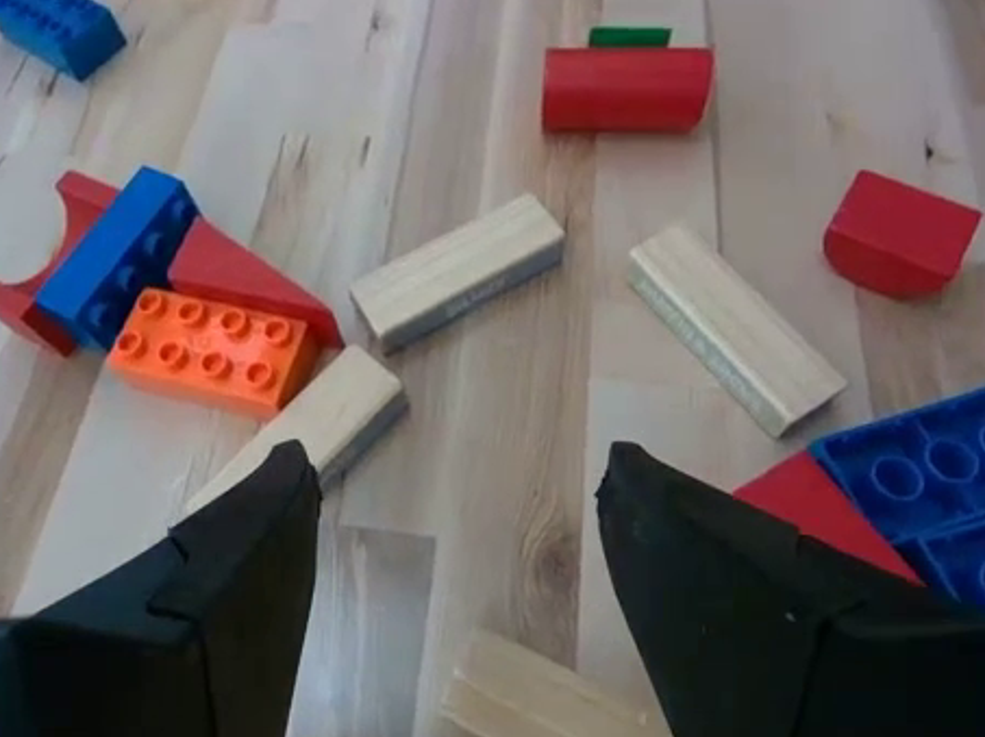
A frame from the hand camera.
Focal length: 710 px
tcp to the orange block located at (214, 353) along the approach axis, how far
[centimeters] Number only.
12.3
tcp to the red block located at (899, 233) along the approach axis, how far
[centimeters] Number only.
12.9
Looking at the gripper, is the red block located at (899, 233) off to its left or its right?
right
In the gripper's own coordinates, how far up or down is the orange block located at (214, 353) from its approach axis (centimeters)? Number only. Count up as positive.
-2.3
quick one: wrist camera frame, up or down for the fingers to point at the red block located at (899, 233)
up
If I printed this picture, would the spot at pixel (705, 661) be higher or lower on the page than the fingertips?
lower
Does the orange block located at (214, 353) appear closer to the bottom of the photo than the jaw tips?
no
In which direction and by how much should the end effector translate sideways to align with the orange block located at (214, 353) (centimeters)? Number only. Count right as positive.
-6.9
